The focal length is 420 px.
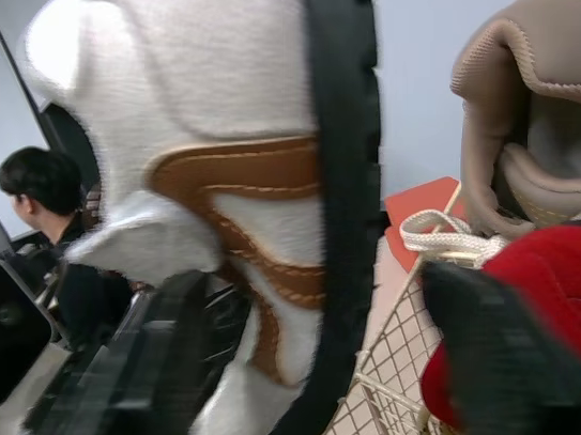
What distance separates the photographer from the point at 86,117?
0.290 ft

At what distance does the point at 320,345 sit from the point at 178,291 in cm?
4.0

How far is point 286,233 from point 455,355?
0.05m

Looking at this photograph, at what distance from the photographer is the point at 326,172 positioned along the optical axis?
0.09m

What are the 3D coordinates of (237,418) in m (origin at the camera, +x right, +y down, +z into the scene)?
(-0.015, 0.056, 0.114)

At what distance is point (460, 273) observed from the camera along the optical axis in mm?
96

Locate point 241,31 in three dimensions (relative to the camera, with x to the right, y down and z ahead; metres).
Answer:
(-0.009, -0.035, 0.080)

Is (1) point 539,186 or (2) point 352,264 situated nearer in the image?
(2) point 352,264

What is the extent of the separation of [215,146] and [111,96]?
0.02 metres

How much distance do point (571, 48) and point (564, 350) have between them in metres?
0.11

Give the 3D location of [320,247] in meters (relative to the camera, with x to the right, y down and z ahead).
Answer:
(0.007, 0.007, 0.093)

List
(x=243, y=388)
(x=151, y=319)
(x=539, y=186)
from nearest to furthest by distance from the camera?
(x=151, y=319), (x=243, y=388), (x=539, y=186)

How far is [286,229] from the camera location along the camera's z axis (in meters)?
0.09

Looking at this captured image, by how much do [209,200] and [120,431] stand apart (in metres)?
0.05

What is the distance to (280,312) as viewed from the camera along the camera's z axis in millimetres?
103

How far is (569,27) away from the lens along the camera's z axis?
135 mm

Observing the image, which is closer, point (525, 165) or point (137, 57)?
point (137, 57)

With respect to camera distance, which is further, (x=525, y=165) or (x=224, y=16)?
(x=525, y=165)

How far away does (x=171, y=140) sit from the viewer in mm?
88

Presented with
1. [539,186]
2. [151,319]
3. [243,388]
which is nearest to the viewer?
[151,319]

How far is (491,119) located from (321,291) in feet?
0.43

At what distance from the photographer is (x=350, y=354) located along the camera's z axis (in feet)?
0.34

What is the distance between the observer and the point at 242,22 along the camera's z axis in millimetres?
80
